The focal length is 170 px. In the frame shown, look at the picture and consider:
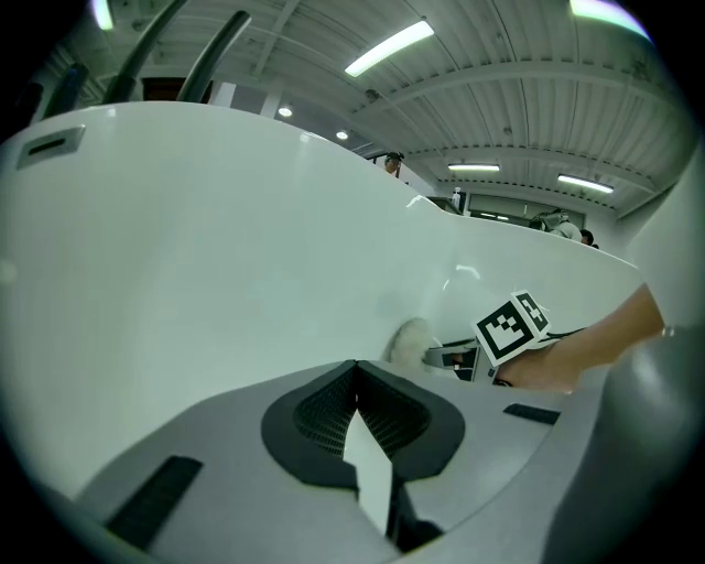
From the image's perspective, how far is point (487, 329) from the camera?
0.484ft

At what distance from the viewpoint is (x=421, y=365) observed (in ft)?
0.83

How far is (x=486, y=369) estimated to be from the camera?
0.14m

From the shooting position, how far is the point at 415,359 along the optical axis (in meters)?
0.25

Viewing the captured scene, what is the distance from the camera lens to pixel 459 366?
0.19 metres

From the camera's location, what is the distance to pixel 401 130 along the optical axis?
264.7 cm

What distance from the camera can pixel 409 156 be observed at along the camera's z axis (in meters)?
3.55

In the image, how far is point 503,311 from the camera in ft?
0.46
